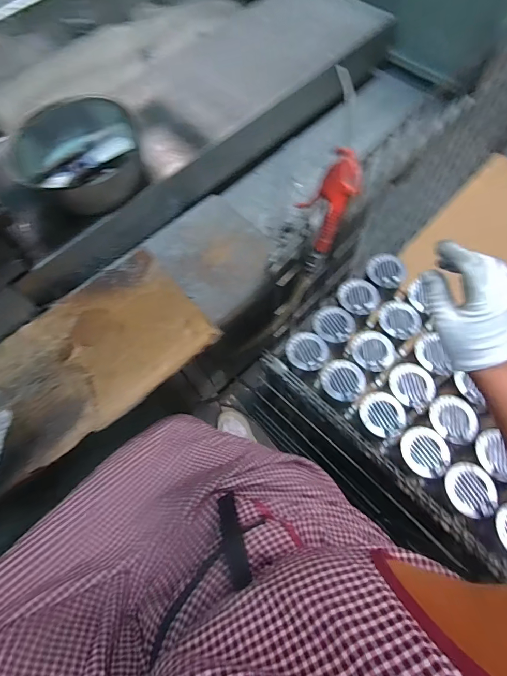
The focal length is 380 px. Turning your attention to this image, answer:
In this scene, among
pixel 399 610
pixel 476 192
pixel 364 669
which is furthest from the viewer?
pixel 476 192

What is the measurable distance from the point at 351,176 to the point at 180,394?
804 mm

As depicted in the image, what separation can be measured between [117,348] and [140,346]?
3.3 centimetres

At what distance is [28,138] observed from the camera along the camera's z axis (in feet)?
1.795

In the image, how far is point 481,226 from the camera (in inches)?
39.21

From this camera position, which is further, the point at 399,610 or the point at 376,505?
the point at 376,505

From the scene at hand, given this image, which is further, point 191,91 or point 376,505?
point 376,505

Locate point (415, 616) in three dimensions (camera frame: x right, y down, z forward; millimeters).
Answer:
(103, 178, 242)

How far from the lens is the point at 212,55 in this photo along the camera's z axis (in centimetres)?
77.4

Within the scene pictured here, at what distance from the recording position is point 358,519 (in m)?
0.515

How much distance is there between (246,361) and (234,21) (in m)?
0.828

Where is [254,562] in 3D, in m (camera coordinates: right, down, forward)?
(0.001, 0.245, 0.413)

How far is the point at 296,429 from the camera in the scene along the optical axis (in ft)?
3.218

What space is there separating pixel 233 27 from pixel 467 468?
1027mm

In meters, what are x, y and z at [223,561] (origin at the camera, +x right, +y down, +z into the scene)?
(-0.033, 0.248, 0.421)

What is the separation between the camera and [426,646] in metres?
0.220

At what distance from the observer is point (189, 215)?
0.631m

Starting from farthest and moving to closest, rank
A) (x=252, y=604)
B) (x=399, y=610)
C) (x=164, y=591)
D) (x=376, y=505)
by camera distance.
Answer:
(x=376, y=505) → (x=164, y=591) → (x=252, y=604) → (x=399, y=610)

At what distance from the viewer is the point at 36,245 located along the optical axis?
1.873 feet

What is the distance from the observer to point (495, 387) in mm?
404

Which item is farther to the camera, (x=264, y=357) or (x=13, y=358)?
(x=264, y=357)

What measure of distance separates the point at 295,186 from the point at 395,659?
0.702 metres

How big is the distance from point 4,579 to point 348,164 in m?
0.621
